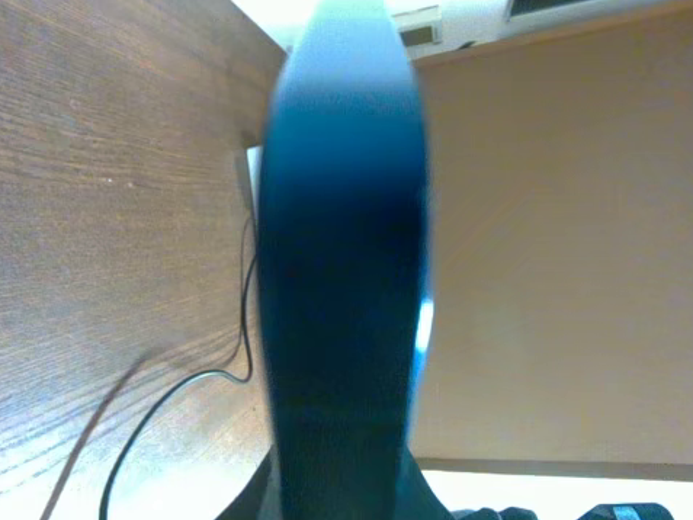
**Question:** The surface at <73, 427> is less than 50 centimeters from camera, true?
**Answer:** Yes.

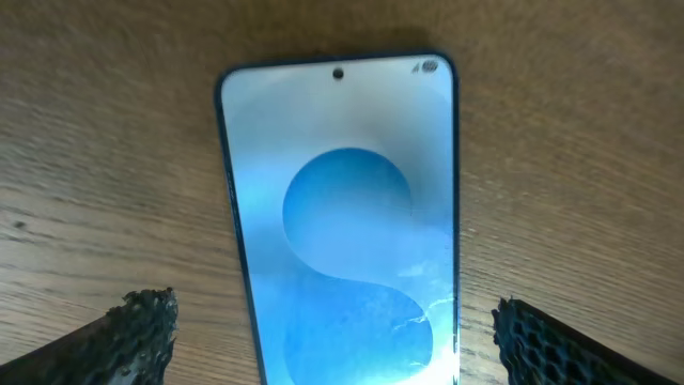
**Question:** The surface at <79, 186> is less than 20 centimeters from camera, true?
**Answer:** Yes.

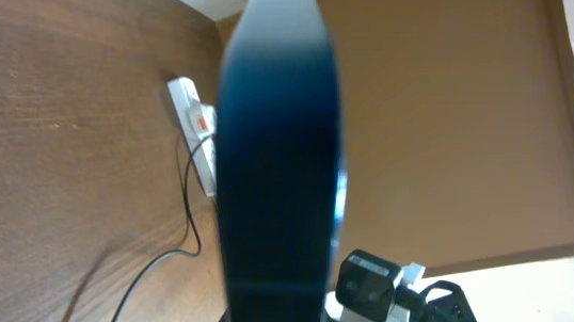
**Question:** The surface at <185, 102> is less than 30 centimeters from camera, true?
**Answer:** No.

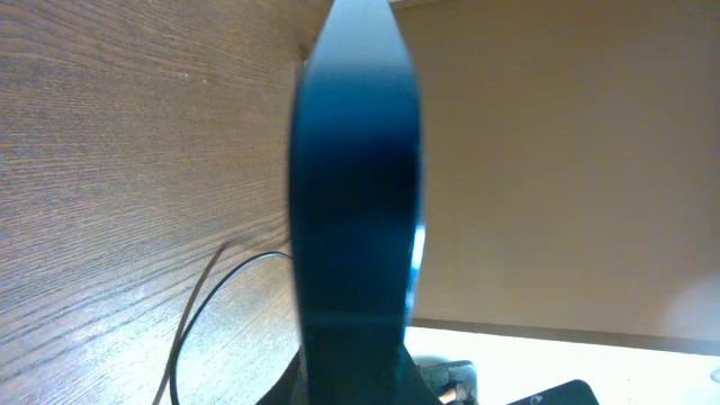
**Question:** The surface at <466, 28> is less than 44 centimeters from camera, true?
**Answer:** No.

